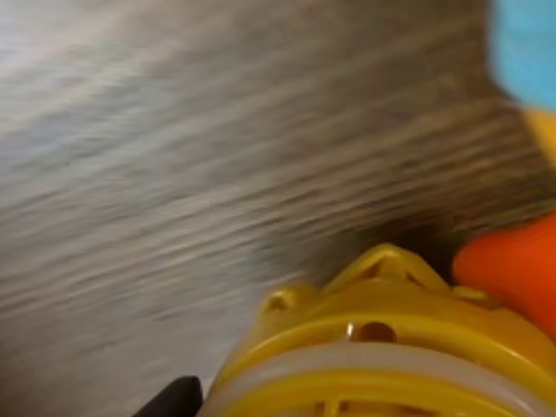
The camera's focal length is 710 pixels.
Q1. Quick one: depth of the yellow lattice ball seen at 400,396?
A1. 70 mm.

